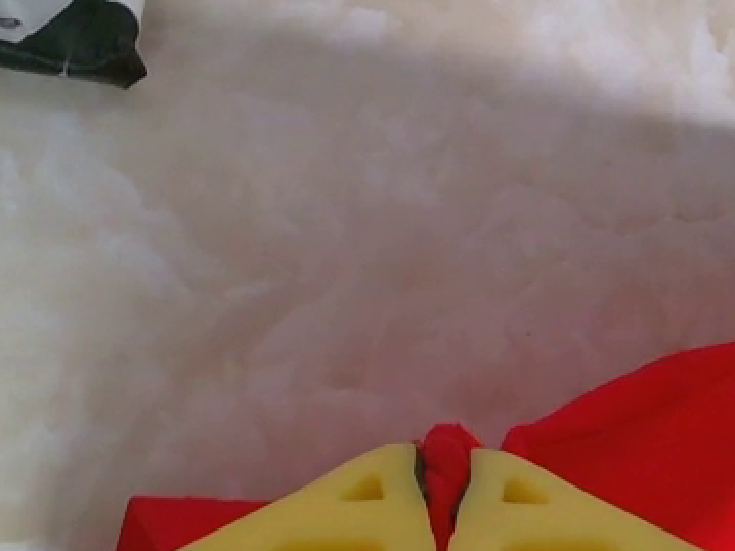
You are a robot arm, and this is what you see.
**Guess how far point (x=261, y=273) is from the lens. Round it. Don't use digits.**
twenty-four centimetres

**How much greater is the camera distance to point (x=488, y=27) than to point (x=576, y=535)? Round it. Don't use digits.**
eighteen centimetres

**Tell me how far it is between point (x=576, y=535) and point (x=672, y=218). Round it. Don't use digits.**
twenty-one centimetres

**How far into the scene is point (x=277, y=3), counting from the camera? Round it. Don't use digits.**
twenty-four centimetres

**What is the depth value of point (x=672, y=218)? Round it. Don't use digits.**
twenty-six centimetres

**Does the gap between the lens and point (x=543, y=201) exceed 20 centimetres?**
yes

**From point (x=543, y=201), how far is point (x=478, y=123)? Round it. Don't use digits.**
three centimetres

**How far from the camera would you say point (x=478, y=123) is? Round it. Don't use digits.**
twenty-five centimetres

